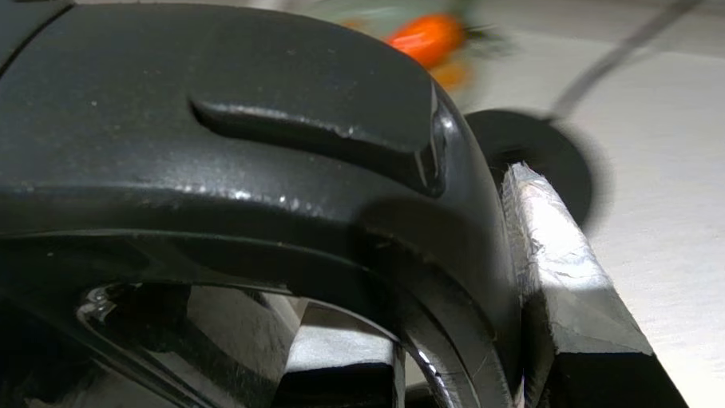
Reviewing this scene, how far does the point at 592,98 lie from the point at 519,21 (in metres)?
0.112

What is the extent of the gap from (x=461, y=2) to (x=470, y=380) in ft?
1.631

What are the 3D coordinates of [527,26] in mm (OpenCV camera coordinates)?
(165, -177, 510)

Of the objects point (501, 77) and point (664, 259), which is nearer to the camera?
point (664, 259)

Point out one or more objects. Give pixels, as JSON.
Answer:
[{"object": "glossy black electric kettle", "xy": [156, 160]}]

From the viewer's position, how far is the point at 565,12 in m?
0.498

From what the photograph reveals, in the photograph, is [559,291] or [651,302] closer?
[559,291]

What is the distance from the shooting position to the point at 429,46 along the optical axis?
1.509 ft

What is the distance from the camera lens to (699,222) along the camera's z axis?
14.81 inches

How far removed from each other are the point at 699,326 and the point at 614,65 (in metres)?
0.268

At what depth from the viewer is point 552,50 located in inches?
19.55

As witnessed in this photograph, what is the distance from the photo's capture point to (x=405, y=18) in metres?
0.505

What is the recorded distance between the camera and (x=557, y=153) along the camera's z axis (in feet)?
1.367

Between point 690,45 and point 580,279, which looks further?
point 690,45

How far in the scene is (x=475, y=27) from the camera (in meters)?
0.513

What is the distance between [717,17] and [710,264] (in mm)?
262

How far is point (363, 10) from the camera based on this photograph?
20.40 inches

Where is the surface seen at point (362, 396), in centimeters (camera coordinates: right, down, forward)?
(0.0, 3.0, 8.0)
